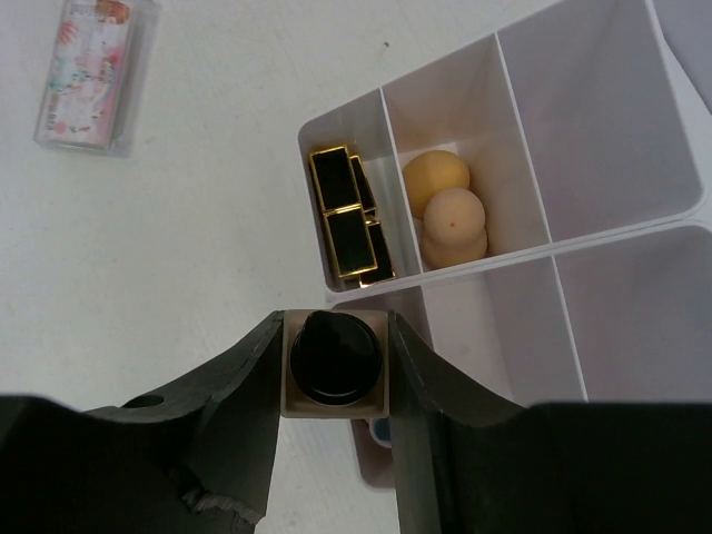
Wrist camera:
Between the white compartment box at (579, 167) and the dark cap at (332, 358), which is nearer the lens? the dark cap
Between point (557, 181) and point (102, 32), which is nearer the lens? point (557, 181)
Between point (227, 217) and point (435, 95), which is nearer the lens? point (435, 95)
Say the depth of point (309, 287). about 293 mm
